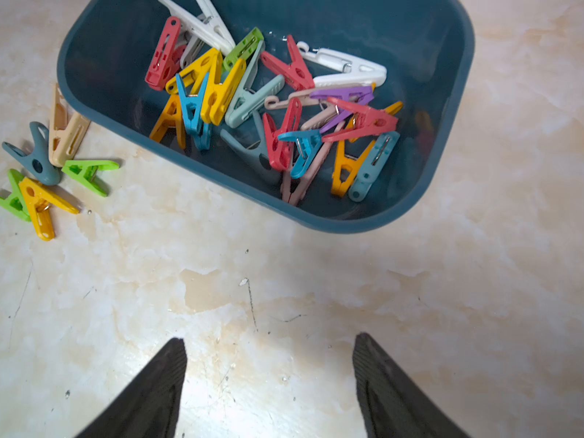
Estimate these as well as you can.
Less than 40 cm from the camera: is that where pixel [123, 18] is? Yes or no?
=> Yes
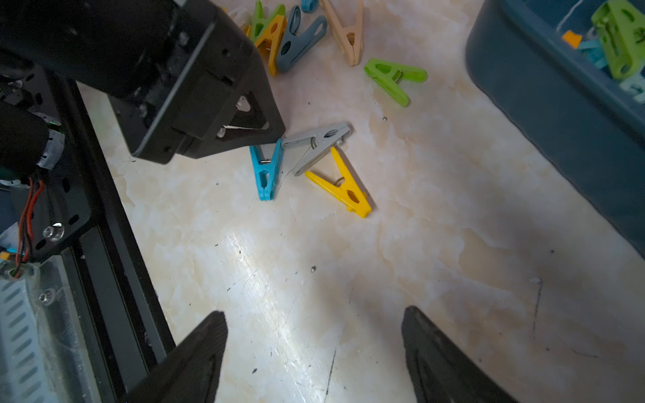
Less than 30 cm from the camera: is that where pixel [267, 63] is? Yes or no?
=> Yes
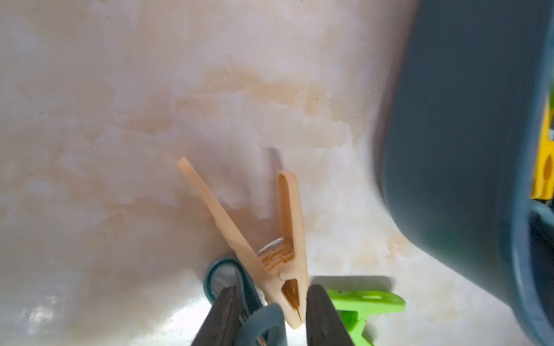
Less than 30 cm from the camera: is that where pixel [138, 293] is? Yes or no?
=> Yes
